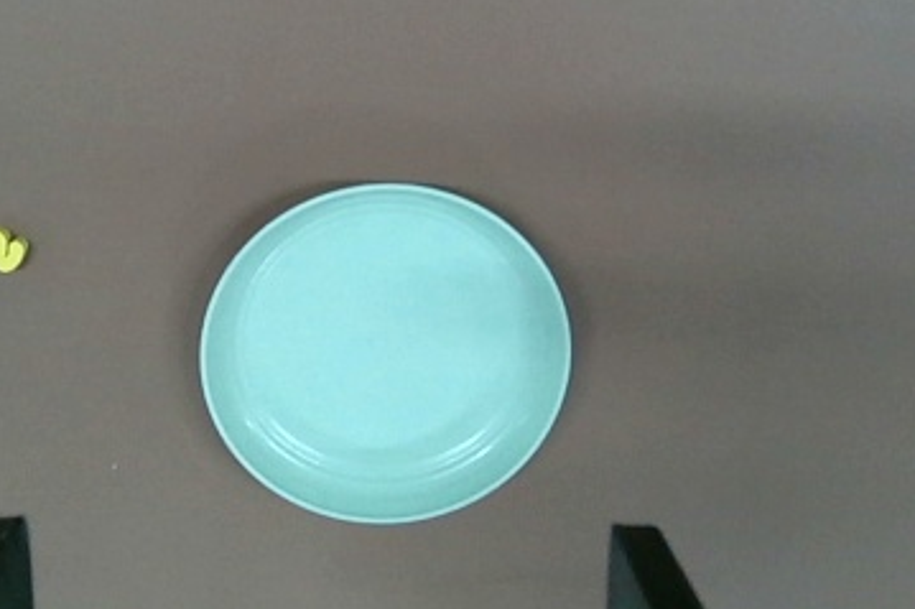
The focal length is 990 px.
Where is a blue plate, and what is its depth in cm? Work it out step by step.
Position in the image: (383, 342)
Edges: (202, 354), (569, 354)
Size in the image = 569 - 202 = 367 px
True size ≈ 19.6 cm
Depth = focal length · true size / size in the image = 990 · 19.6 / 367 = 52.9 cm
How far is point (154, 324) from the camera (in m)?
0.540
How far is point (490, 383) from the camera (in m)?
0.553
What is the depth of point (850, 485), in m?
0.585
